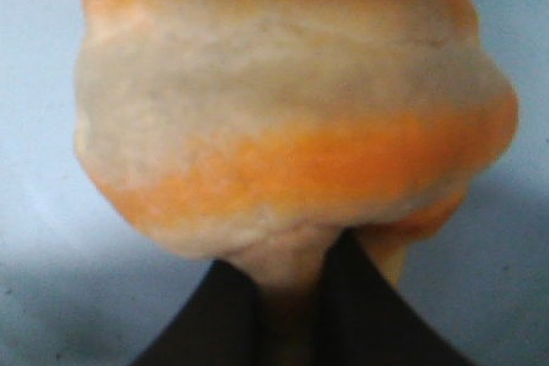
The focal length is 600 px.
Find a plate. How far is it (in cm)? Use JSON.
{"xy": [27, 293], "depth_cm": 12.4}
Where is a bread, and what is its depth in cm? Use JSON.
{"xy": [288, 82], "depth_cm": 8.5}
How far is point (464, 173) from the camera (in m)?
0.096
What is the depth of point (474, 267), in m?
0.131
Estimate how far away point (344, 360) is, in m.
0.070
